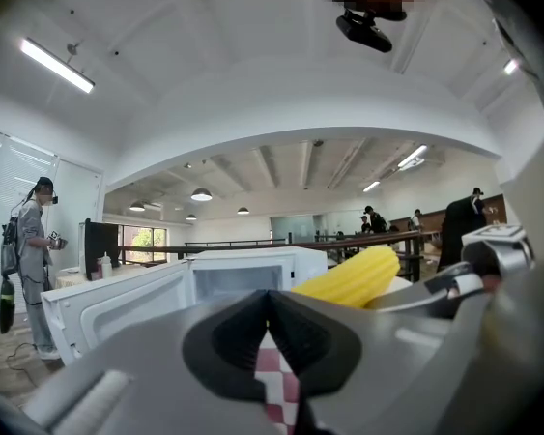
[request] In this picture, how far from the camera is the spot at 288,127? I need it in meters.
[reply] 1.382 meters.
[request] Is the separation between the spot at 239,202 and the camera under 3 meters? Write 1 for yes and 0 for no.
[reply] 0
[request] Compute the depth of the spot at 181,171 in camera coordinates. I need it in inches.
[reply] 136.3 inches.
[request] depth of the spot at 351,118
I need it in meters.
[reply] 1.305 meters.
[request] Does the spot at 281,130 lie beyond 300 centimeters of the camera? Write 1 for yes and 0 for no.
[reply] 0
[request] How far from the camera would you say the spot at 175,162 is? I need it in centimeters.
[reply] 169.4 centimeters.
